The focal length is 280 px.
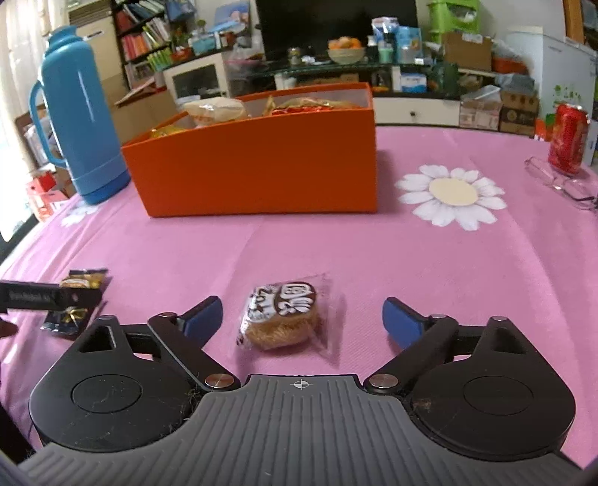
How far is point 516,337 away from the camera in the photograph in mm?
67

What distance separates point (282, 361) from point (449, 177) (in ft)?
0.94

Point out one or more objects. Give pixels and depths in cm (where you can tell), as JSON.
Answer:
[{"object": "orange box", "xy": [262, 168], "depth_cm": 25.5}, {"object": "clear-wrapped round pastry", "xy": [282, 318]}, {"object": "red can", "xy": [568, 138]}, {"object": "cookie packet", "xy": [72, 314], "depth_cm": 17.1}, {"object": "tall blue thermos", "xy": [82, 123], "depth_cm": 35.0}, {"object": "tablecloth", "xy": [411, 269], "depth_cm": 20.3}]

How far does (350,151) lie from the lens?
23.0 centimetres

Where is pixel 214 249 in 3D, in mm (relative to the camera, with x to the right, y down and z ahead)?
(-86, 13, 256)

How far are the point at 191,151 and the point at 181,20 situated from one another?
7.249 feet

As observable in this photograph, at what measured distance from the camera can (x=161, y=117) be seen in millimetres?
1391

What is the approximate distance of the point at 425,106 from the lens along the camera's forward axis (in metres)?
1.29

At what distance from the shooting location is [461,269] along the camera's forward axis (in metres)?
0.19

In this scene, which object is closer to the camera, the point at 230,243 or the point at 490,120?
the point at 230,243

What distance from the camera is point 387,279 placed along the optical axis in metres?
0.20

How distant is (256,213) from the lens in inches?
11.61

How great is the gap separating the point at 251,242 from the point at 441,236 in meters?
0.17

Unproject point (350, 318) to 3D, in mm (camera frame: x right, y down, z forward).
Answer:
(30, 54, 177)

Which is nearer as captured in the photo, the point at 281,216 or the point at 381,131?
the point at 281,216

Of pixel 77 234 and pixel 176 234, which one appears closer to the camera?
pixel 176 234

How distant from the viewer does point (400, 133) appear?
445mm

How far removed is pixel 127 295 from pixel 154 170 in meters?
0.14
